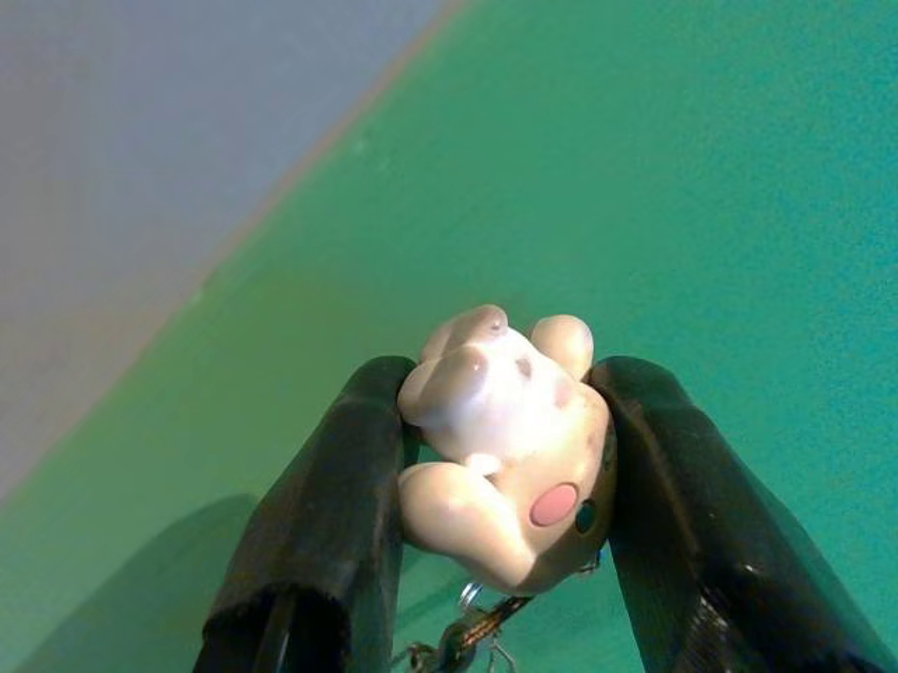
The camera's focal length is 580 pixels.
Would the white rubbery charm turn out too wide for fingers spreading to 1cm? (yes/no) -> yes
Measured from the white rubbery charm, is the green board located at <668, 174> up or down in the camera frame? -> up
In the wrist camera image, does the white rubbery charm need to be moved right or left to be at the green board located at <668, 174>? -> right
